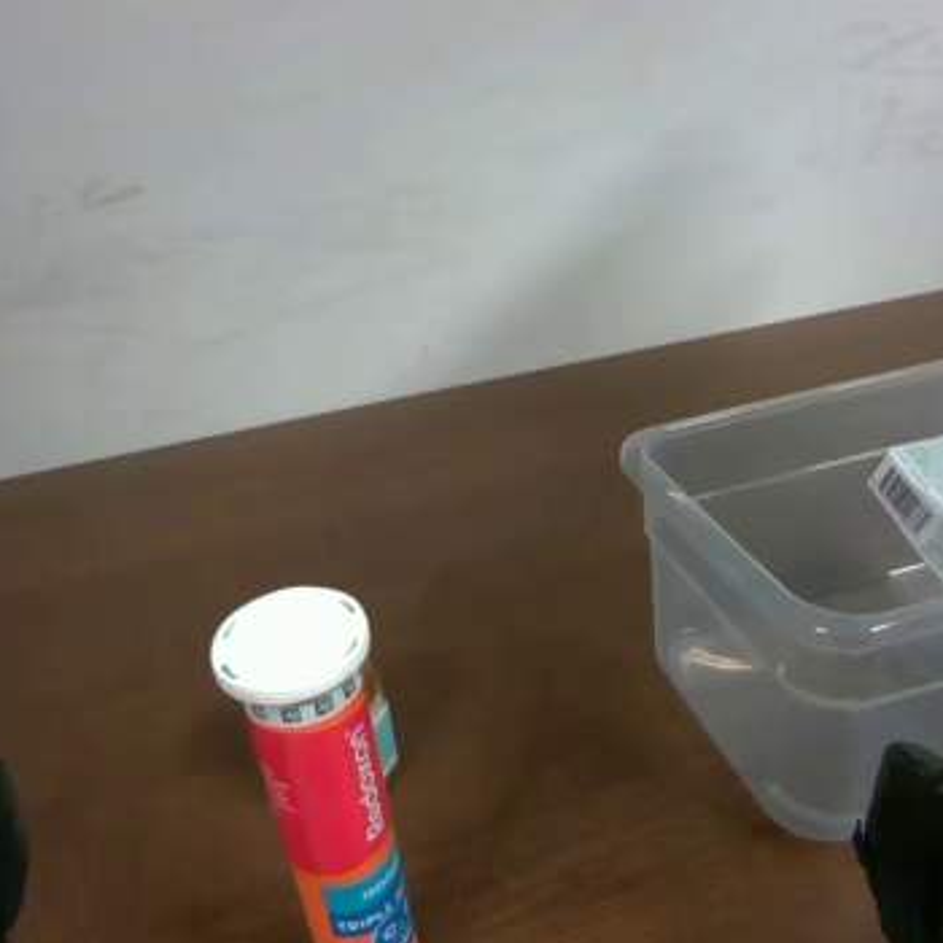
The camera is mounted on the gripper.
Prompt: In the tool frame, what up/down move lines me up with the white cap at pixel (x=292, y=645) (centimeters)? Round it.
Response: Go 4cm down.

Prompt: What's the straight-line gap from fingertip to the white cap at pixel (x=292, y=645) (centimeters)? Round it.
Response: Looks like 9cm.

